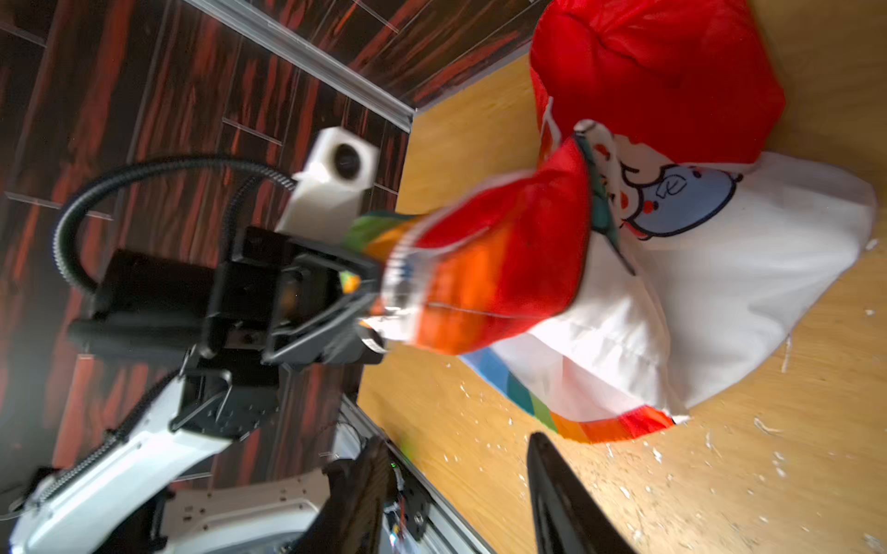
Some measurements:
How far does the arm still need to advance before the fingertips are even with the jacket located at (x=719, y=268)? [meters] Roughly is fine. 0.18 m
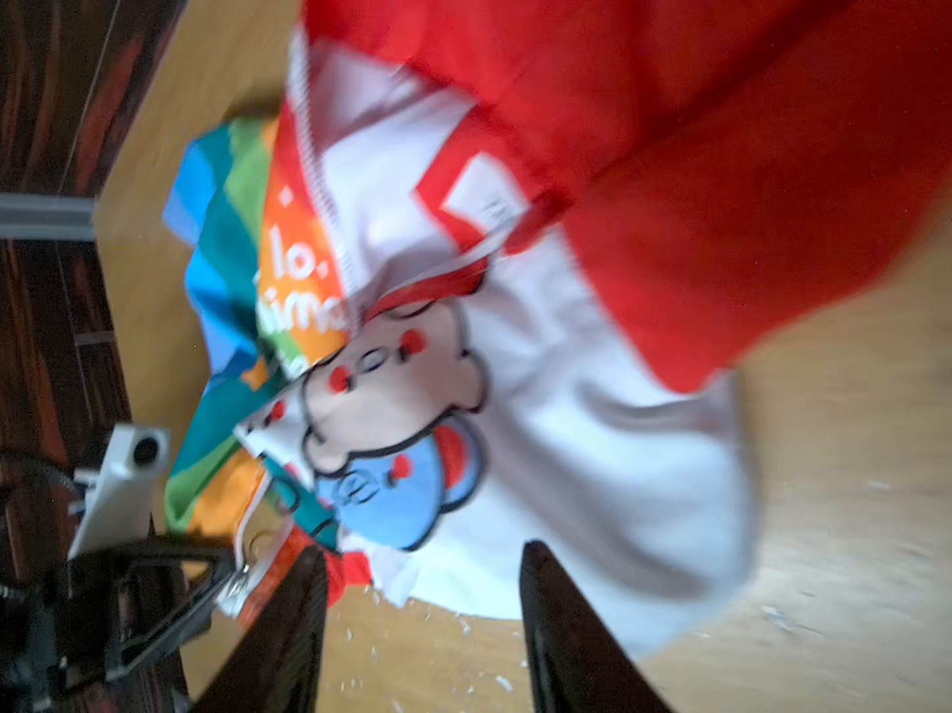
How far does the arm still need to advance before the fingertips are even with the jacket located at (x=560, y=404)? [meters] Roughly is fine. 0.07 m
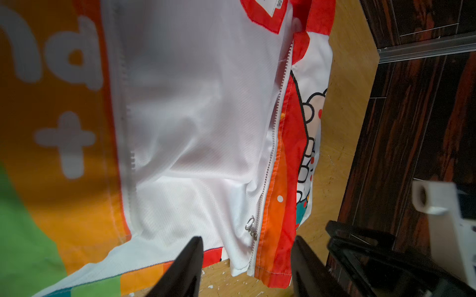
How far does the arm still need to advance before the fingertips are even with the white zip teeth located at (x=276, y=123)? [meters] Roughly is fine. 0.15 m
